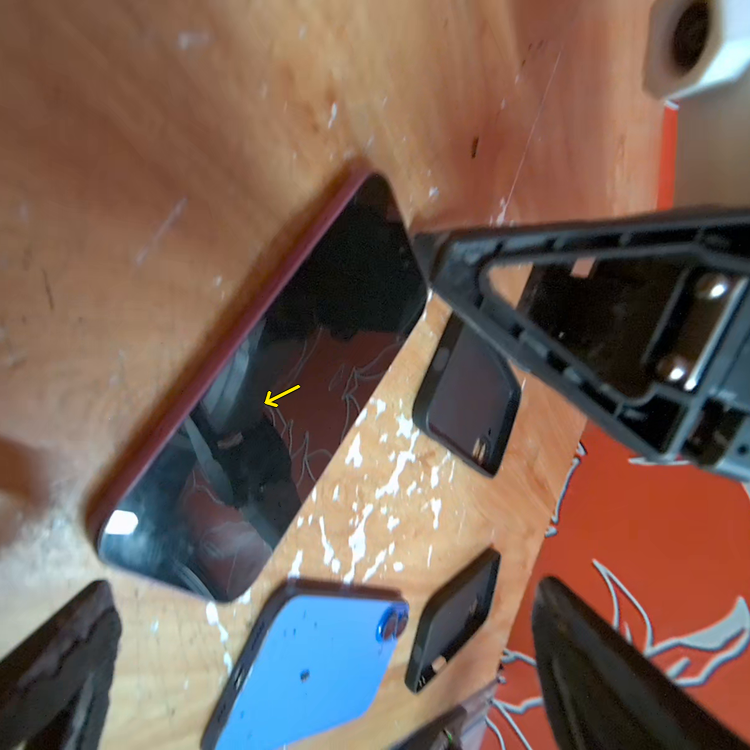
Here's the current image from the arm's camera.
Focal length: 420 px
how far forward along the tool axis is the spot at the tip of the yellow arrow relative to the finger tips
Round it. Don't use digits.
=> six centimetres
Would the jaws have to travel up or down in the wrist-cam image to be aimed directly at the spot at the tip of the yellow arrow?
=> up
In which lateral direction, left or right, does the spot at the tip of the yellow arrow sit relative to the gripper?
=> left
